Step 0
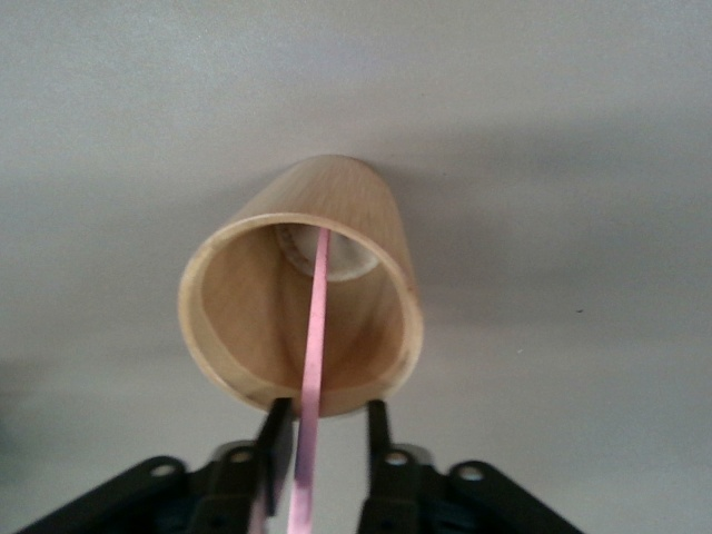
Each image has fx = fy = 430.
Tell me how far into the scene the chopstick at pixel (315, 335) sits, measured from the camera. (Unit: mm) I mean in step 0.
162
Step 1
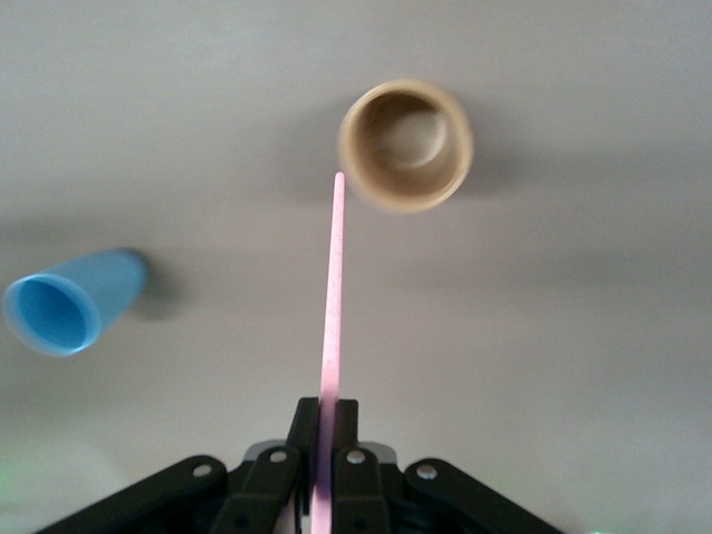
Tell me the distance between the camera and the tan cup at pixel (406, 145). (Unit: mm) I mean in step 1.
377
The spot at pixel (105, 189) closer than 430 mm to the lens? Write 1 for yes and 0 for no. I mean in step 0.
1
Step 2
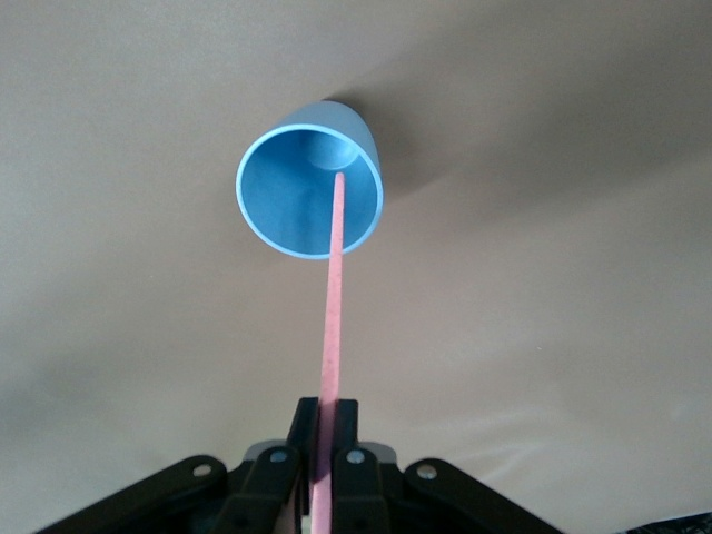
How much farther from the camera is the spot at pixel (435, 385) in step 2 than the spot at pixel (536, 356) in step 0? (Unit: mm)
163
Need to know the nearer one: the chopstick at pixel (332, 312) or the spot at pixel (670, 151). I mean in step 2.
chopstick at pixel (332, 312)
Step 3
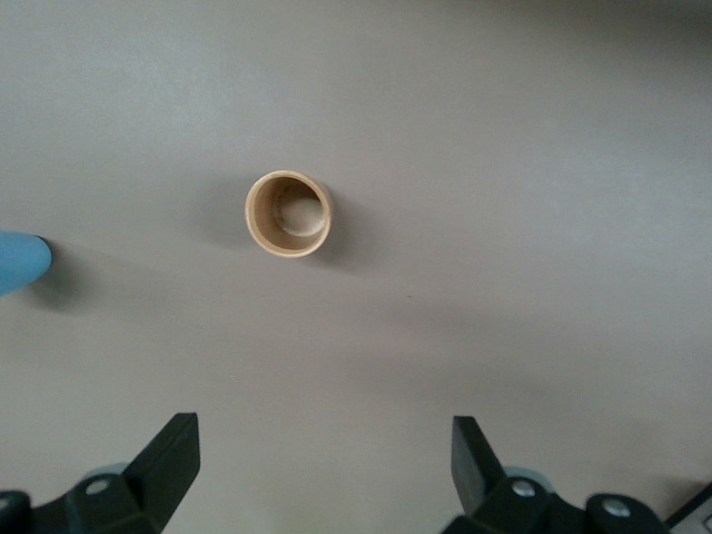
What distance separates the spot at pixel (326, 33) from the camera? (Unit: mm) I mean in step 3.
493
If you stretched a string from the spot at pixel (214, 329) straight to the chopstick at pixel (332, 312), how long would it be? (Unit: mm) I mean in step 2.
279
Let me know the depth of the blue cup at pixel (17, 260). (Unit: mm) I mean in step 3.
465
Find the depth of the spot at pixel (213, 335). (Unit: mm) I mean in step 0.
150
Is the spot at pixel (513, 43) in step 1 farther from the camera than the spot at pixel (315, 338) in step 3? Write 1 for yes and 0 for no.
0
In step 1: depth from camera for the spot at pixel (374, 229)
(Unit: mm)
423
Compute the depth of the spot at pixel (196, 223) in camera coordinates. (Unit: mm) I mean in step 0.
259
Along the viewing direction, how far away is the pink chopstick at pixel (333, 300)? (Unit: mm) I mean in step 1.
184
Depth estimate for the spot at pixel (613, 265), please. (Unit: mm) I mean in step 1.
413
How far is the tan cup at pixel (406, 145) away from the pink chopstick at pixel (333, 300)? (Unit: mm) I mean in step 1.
234
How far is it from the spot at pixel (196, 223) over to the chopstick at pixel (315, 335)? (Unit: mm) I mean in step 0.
137
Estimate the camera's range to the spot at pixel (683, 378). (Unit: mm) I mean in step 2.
429
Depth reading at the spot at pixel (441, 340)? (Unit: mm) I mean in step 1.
466
